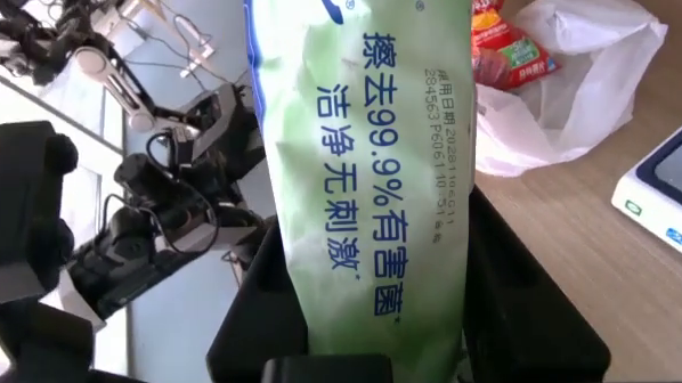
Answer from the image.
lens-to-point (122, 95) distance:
1.75 meters
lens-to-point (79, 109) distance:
2.94 meters
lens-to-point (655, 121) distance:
0.46 meters
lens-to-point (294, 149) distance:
0.07 meters
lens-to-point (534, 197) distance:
0.48 meters
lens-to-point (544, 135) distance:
0.47 meters
